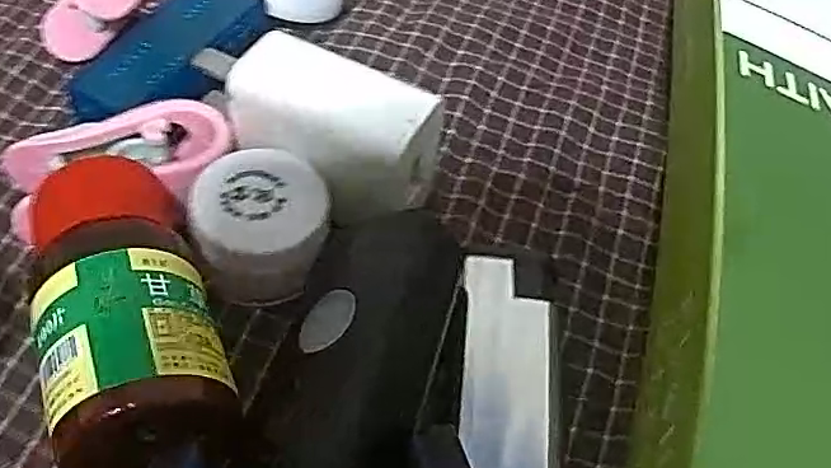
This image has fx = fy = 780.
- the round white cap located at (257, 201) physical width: 2.5 cm.
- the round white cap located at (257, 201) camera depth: 14.3 cm.
